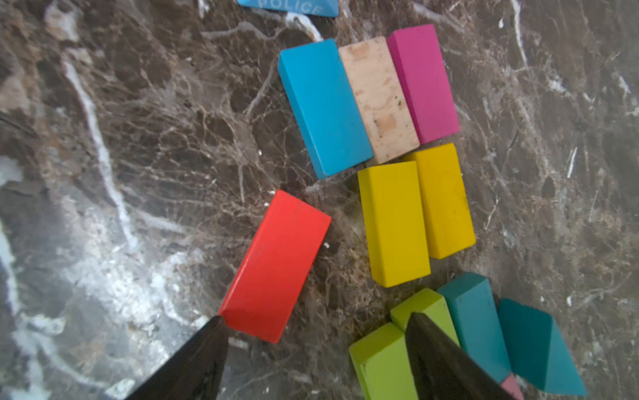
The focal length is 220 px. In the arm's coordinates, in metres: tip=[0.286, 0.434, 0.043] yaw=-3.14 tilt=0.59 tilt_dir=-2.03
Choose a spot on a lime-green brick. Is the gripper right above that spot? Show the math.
Lime-green brick: pixel (378, 353)
Spot straight below the gripper: (305, 302)
Offset right in the image ≈ 0.036 m
Offset up in the image ≈ -0.022 m
Image right, in the arm's axes = (cos(yaw), sin(yaw)) = (cos(-3.14), sin(-3.14)) = (-1.000, -0.002)
Image up, in the arm's axes = (-sin(yaw), cos(yaw)) = (0.002, -1.000)
Move = offset right × image right + offset up × image up = 0.036 × (-1.000, -0.002) + (-0.022) × (0.002, -1.000) = (-0.036, 0.022) m
Target = tip + move = (0.286, 0.434) + (-0.036, 0.022) = (0.250, 0.456) m
Distance to move = √((-0.036)² + 0.022²) = 0.042 m
Lined up (within 0.02 m)? 0.042 ≥ 0.02, so no
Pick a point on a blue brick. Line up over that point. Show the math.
Blue brick: pixel (311, 68)
Spot straight below the gripper: (305, 302)
Offset right in the image ≈ -0.002 m
Offset up in the image ≈ 0.111 m
Image right, in the arm's axes = (cos(yaw), sin(yaw)) = (cos(-3.14), sin(-3.14)) = (-1.000, -0.002)
Image up, in the arm's axes = (-sin(yaw), cos(yaw)) = (0.002, -1.000)
Move = offset right × image right + offset up × image up = -0.002 × (-1.000, -0.002) + 0.111 × (0.002, -1.000) = (0.002, -0.111) m
Target = tip + move = (0.286, 0.434) + (0.002, -0.111) = (0.288, 0.323) m
Distance to move = √(0.002² + (-0.111)²) = 0.111 m
Lined up already (within 0.02 m)? 0.111 ≥ 0.02, so no
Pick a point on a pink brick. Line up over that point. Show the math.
Pink brick: pixel (413, 45)
Spot straight below the gripper: (305, 302)
Offset right in the image ≈ 0.057 m
Offset up in the image ≈ 0.133 m
Image right, in the arm's axes = (cos(yaw), sin(yaw)) = (cos(-3.14), sin(-3.14)) = (-1.000, -0.002)
Image up, in the arm's axes = (-sin(yaw), cos(yaw)) = (0.002, -1.000)
Move = offset right × image right + offset up × image up = 0.057 × (-1.000, -0.002) + 0.133 × (0.002, -1.000) = (-0.057, -0.133) m
Target = tip + move = (0.286, 0.434) + (-0.057, -0.133) = (0.229, 0.301) m
Distance to move = √((-0.057)² + (-0.133)²) = 0.145 m
Lined up already (within 0.02 m)? 0.145 ≥ 0.02, so no
